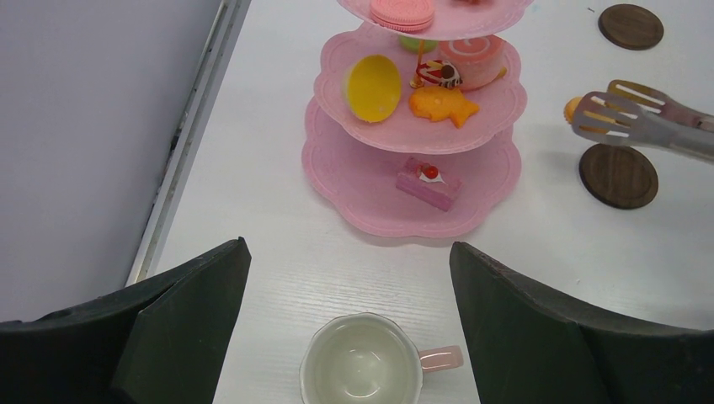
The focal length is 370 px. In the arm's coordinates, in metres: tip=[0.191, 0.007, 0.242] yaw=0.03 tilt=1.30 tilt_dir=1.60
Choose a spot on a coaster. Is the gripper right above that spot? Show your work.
Coaster: pixel (618, 172)
Spot straight below the gripper: (361, 318)
Offset right in the image: about 0.306 m
Offset up in the image: about 0.168 m
Image right, in the arm's axes = (cos(yaw), sin(yaw)) = (cos(0.03), sin(0.03)) = (1.000, 0.030)
Image up, in the arm's axes = (-sin(yaw), cos(yaw)) = (-0.030, 1.000)
Move = offset right * image right + offset up * image up = 0.306 * (1.000, 0.030) + 0.168 * (-0.030, 1.000) = (0.301, 0.177) m
Goal = tip + move = (0.191, 0.007) + (0.301, 0.177) = (0.492, 0.184) m
Length of the move = sqrt(0.301^2 + 0.177^2) = 0.349 m
Lined up (within 0.02 m)? 0.349 >= 0.02, so no
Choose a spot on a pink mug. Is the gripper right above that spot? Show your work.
Pink mug: pixel (365, 366)
Spot straight below the gripper: (361, 318)
Offset right in the image: about 0.005 m
Offset up in the image: about -0.045 m
Image right, in the arm's axes = (cos(yaw), sin(yaw)) = (cos(0.03), sin(0.03)) = (1.000, 0.030)
Image up, in the arm's axes = (-sin(yaw), cos(yaw)) = (-0.030, 1.000)
Move = offset right * image right + offset up * image up = 0.005 * (1.000, 0.030) + (-0.045) * (-0.030, 1.000) = (0.006, -0.045) m
Goal = tip + move = (0.191, 0.007) + (0.006, -0.045) = (0.197, -0.038) m
Length of the move = sqrt(0.006^2 + (-0.045)^2) = 0.045 m
Lined up (within 0.02 m)? 0.045 >= 0.02, so no
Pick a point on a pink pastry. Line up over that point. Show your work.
Pink pastry: pixel (424, 183)
Spot straight below the gripper: (361, 318)
Offset right in the image: about 0.067 m
Offset up in the image: about 0.136 m
Image right, in the arm's axes = (cos(yaw), sin(yaw)) = (cos(0.03), sin(0.03)) = (1.000, 0.030)
Image up, in the arm's axes = (-sin(yaw), cos(yaw)) = (-0.030, 1.000)
Move = offset right * image right + offset up * image up = 0.067 * (1.000, 0.030) + 0.136 * (-0.030, 1.000) = (0.063, 0.138) m
Goal = tip + move = (0.191, 0.007) + (0.063, 0.138) = (0.254, 0.145) m
Length of the move = sqrt(0.063^2 + 0.138^2) = 0.152 m
Lined up before the move (within 0.02 m)? 0.152 >= 0.02, so no
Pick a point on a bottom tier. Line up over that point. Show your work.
Bottom tier: pixel (350, 168)
Spot straight below the gripper: (361, 318)
Offset right in the image: about -0.015 m
Offset up in the image: about 0.172 m
Image right, in the arm's axes = (cos(yaw), sin(yaw)) = (cos(0.03), sin(0.03)) = (1.000, 0.030)
Image up, in the arm's axes = (-sin(yaw), cos(yaw)) = (-0.030, 1.000)
Move = offset right * image right + offset up * image up = -0.015 * (1.000, 0.030) + 0.172 * (-0.030, 1.000) = (-0.020, 0.172) m
Goal = tip + move = (0.191, 0.007) + (-0.020, 0.172) = (0.171, 0.179) m
Length of the move = sqrt((-0.020)^2 + 0.172^2) = 0.173 m
Lined up before the move (within 0.02 m)? 0.173 >= 0.02, so no
